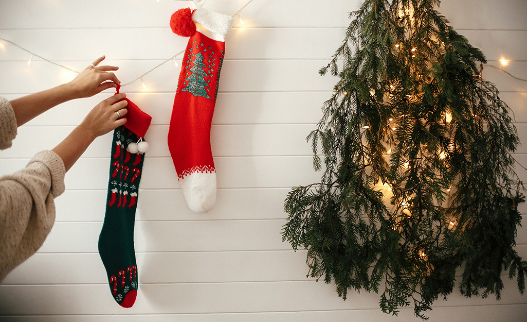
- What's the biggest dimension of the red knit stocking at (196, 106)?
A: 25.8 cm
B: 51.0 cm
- B: 51.0 cm
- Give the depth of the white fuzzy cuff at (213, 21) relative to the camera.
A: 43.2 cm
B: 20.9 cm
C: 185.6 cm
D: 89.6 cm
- D: 89.6 cm
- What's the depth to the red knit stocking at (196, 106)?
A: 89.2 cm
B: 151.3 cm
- A: 89.2 cm
